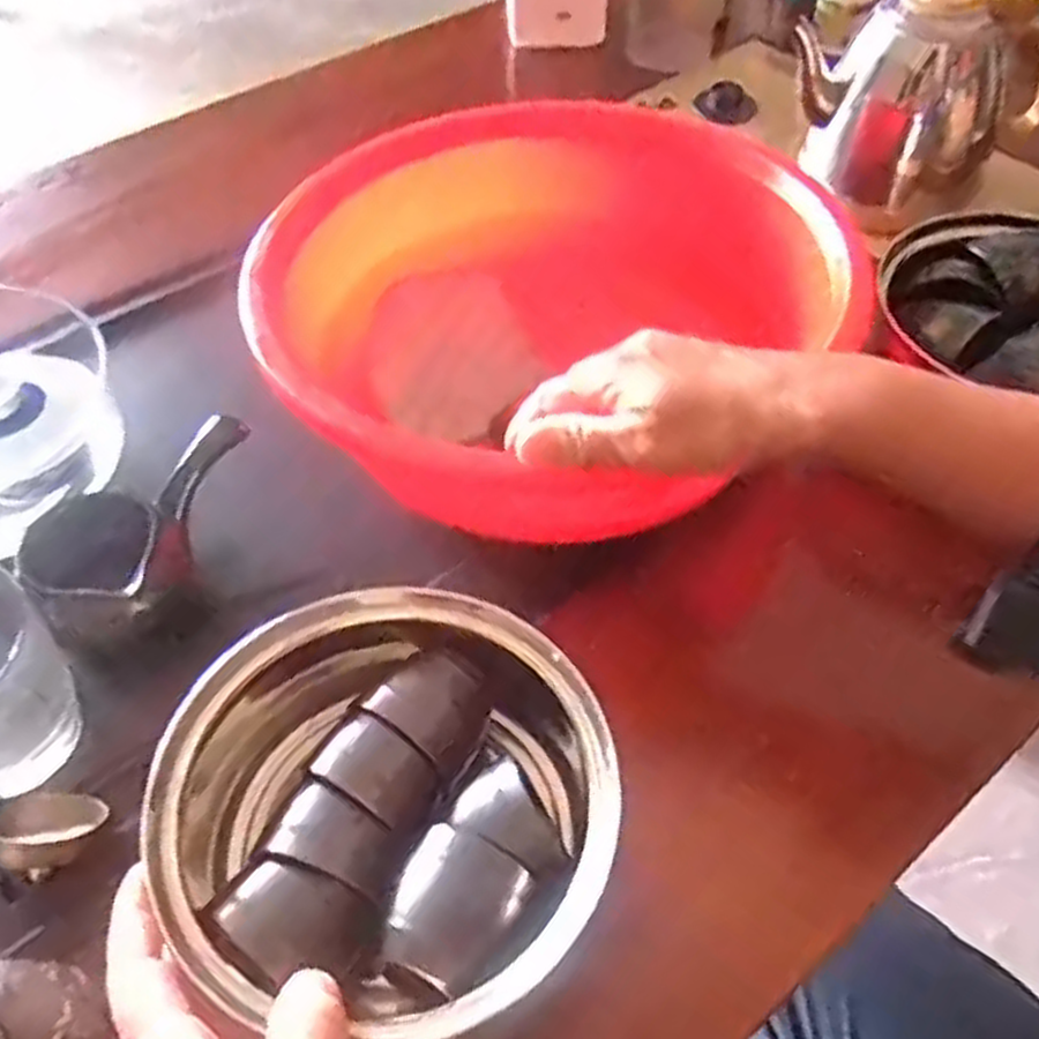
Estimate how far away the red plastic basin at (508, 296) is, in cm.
56.0
